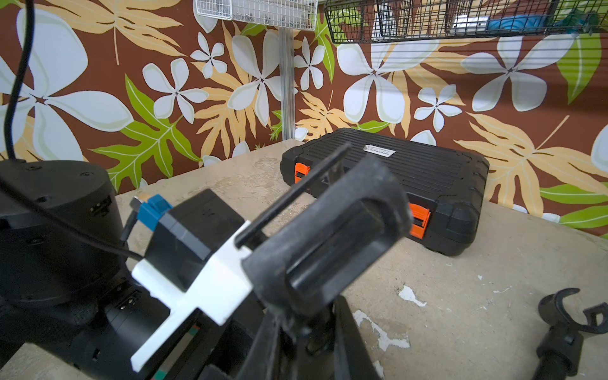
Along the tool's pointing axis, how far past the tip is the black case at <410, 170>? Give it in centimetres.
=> approximately 30.4 cm
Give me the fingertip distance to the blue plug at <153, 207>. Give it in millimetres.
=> approximately 82 mm
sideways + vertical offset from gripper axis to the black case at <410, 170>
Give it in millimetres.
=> right 195 mm; down 57 mm
